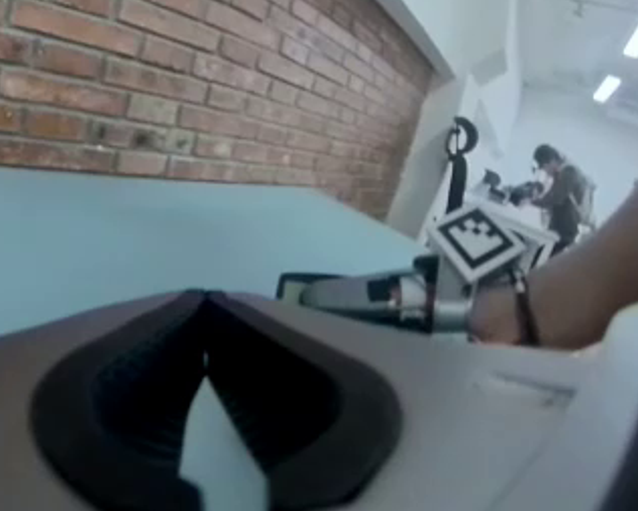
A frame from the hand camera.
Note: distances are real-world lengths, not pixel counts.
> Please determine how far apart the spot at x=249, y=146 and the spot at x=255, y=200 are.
0.15 m
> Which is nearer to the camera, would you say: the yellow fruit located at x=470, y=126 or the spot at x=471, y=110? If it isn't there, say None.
None
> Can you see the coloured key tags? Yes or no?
no
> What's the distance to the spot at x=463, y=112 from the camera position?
1.59 m
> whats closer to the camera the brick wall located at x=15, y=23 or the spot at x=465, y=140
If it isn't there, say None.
the brick wall located at x=15, y=23
